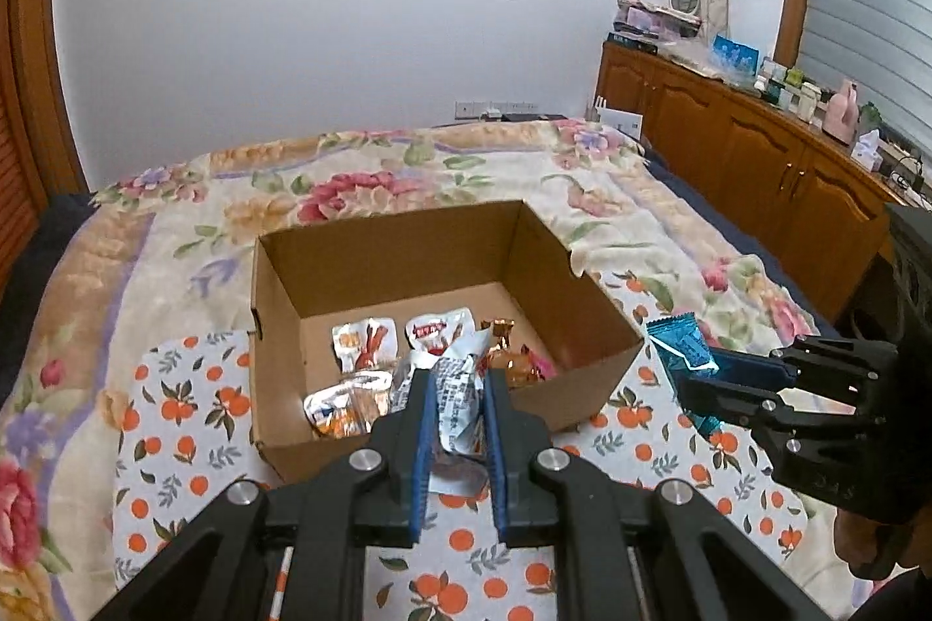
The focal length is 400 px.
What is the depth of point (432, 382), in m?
0.12
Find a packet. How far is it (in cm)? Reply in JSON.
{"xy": [364, 345], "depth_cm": 42.1}
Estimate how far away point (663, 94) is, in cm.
146.5
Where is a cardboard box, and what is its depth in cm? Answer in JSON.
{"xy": [491, 260], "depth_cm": 51.4}
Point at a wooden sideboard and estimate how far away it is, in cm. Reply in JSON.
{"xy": [771, 174], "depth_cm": 105.7}
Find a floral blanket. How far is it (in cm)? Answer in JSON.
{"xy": [157, 266], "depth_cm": 51.9}
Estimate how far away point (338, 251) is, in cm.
42.6
